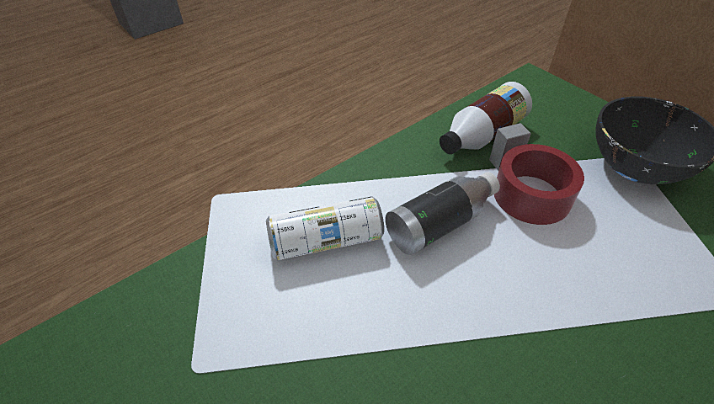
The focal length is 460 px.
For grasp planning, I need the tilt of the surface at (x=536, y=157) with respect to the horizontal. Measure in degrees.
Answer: 90 degrees
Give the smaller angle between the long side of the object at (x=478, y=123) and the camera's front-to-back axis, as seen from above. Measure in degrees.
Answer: 49 degrees
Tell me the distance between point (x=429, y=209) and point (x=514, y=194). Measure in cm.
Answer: 12.1 cm
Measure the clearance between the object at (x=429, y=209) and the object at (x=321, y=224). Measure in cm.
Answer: 0.6 cm
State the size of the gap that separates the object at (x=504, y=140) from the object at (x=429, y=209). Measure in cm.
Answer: 5.2 cm
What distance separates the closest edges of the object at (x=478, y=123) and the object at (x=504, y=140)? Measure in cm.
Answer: 1.2 cm
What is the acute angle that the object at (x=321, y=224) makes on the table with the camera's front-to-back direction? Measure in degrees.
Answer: 76 degrees
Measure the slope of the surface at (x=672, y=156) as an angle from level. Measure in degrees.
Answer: 46 degrees
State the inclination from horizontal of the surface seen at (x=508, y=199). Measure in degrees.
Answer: 90 degrees
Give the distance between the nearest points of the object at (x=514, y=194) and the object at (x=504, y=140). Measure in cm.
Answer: 0.7 cm
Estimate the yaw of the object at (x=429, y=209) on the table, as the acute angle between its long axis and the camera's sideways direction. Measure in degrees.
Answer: 34 degrees
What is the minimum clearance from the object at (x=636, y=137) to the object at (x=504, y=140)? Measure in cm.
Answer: 9.2 cm
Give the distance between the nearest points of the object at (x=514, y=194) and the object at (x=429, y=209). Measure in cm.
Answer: 0.5 cm
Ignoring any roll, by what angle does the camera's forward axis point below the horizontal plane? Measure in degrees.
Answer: 47 degrees
